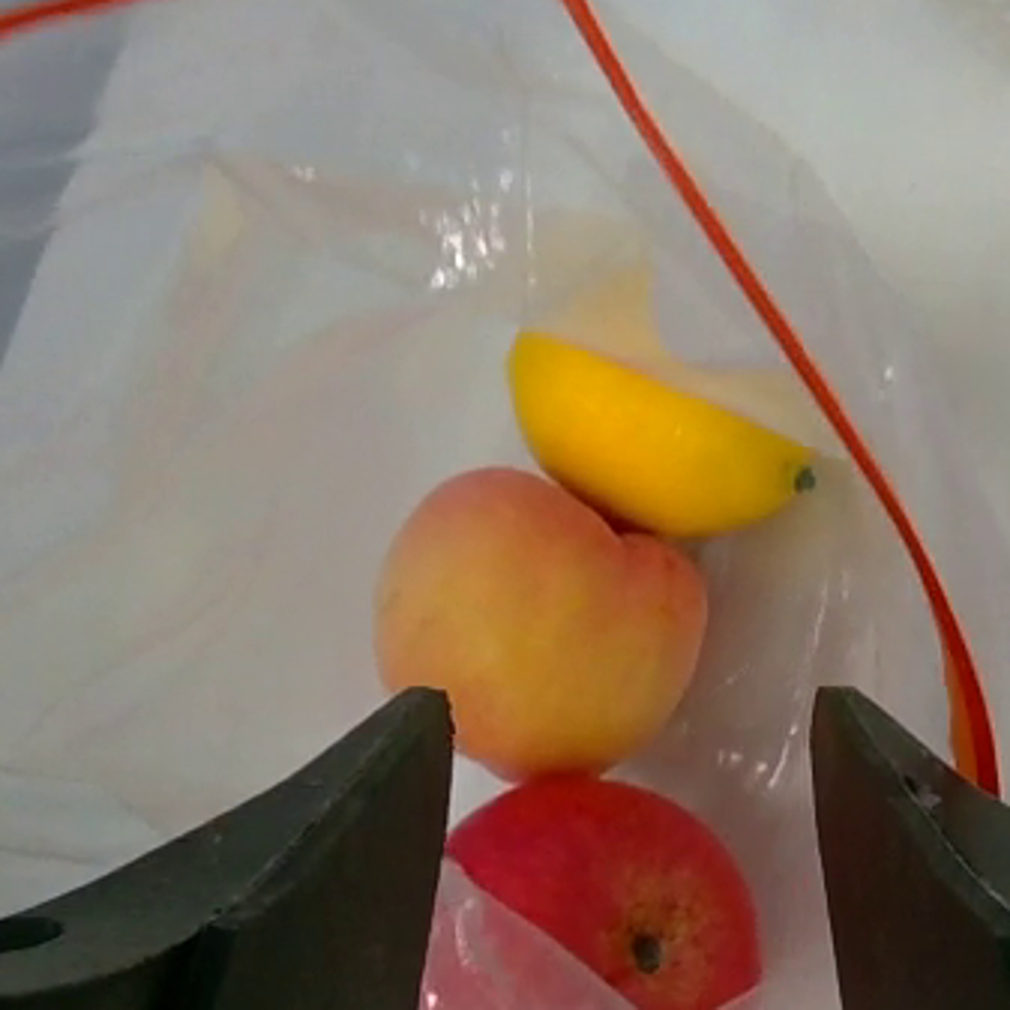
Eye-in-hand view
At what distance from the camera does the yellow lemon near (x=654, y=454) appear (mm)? About 267 mm from the camera.
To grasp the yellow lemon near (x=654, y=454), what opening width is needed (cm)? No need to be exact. Approximately 3 cm.
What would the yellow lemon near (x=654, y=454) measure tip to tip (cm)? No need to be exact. 7 cm, roughly.
